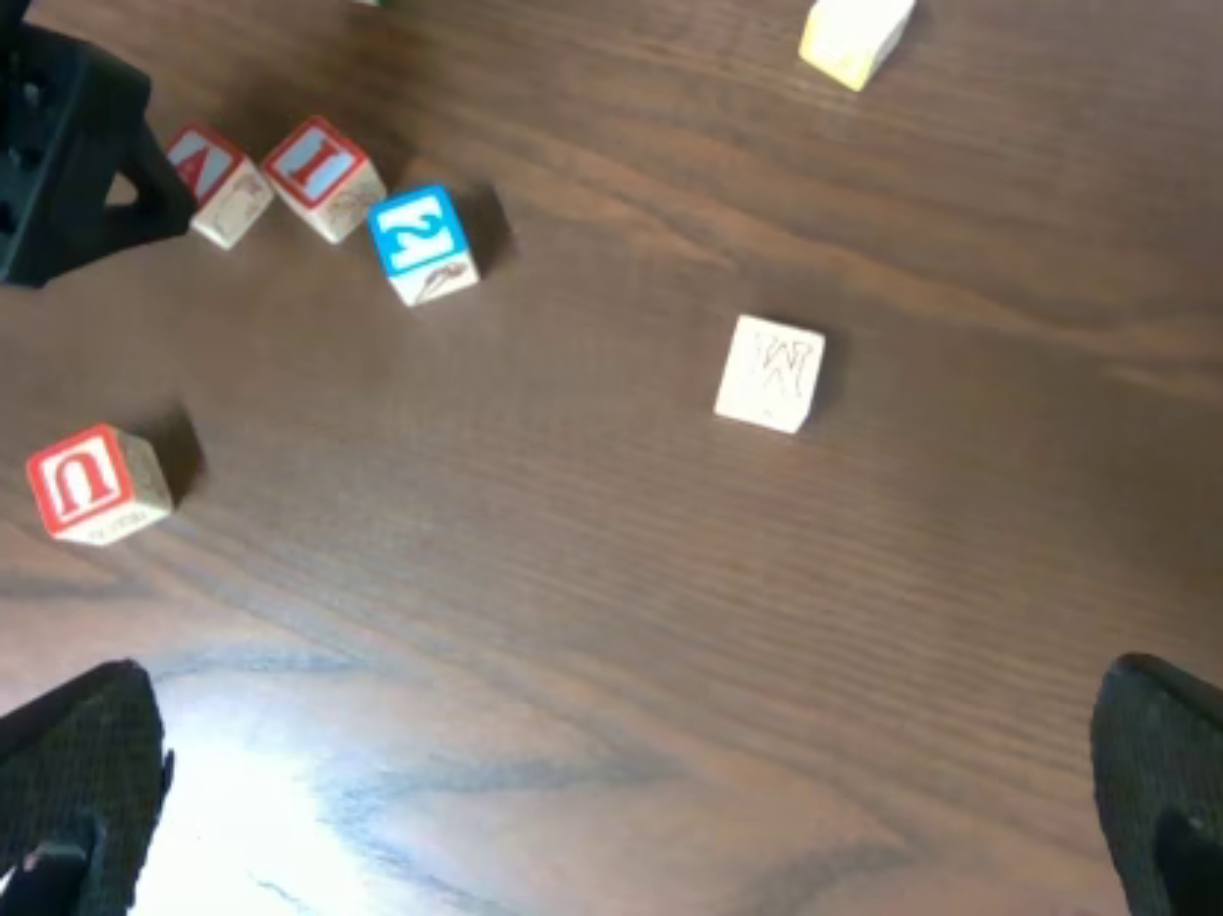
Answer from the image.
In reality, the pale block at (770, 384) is 0.030 meters wide.
